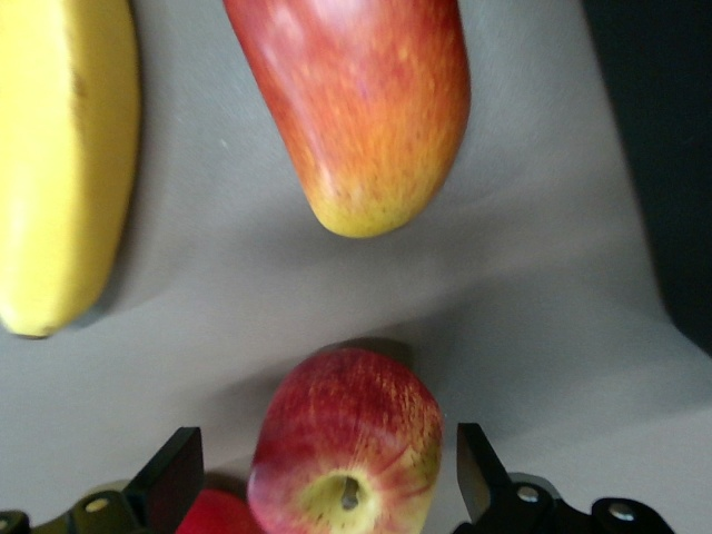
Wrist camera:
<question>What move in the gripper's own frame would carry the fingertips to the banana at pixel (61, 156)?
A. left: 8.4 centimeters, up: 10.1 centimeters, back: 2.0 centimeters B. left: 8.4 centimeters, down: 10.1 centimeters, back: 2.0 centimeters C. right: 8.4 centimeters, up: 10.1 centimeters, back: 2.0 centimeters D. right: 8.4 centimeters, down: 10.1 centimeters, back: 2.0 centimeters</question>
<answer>A.</answer>
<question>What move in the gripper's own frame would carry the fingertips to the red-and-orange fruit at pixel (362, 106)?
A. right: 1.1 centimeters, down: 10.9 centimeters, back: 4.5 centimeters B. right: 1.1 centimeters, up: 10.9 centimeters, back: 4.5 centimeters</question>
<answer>B.</answer>
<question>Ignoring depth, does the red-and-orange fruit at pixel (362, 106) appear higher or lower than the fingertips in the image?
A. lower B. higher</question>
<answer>B.</answer>
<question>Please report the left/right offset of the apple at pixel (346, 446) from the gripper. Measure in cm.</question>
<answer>right: 0.6 centimeters</answer>
